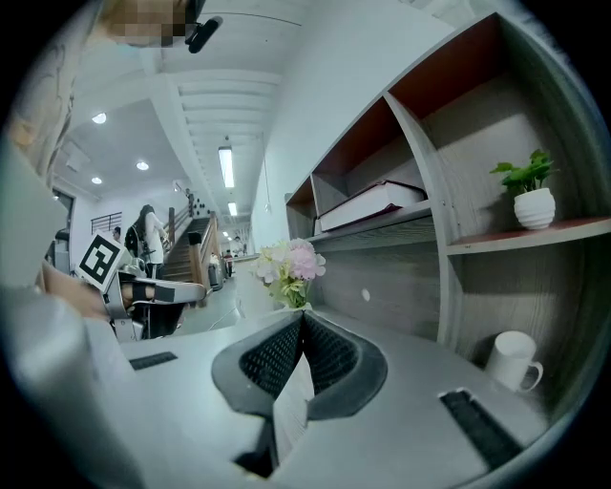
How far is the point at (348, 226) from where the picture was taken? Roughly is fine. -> Approximately 31 centimetres.
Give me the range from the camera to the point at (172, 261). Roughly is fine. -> It's about 267 centimetres away.
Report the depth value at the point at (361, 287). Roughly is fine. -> 48 centimetres from the camera.
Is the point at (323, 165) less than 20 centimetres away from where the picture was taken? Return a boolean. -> False
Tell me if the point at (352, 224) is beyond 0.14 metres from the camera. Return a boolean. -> True
